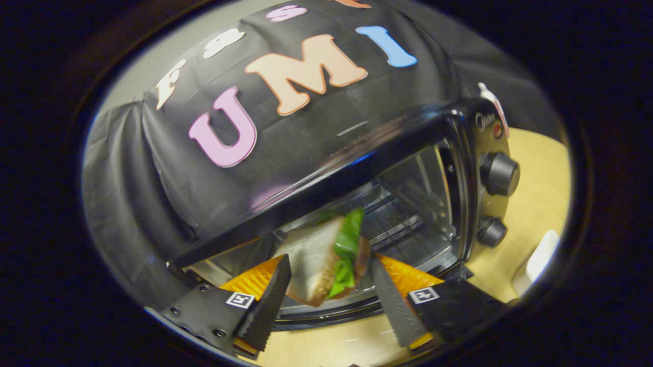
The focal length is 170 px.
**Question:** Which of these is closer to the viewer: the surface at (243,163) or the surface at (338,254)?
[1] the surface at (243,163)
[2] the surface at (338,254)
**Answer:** [2]

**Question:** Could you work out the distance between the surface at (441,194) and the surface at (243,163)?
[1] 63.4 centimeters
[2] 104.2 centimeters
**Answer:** [1]

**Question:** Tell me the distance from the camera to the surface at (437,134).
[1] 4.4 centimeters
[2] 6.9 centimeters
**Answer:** [2]

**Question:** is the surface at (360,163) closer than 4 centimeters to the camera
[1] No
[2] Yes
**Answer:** [1]

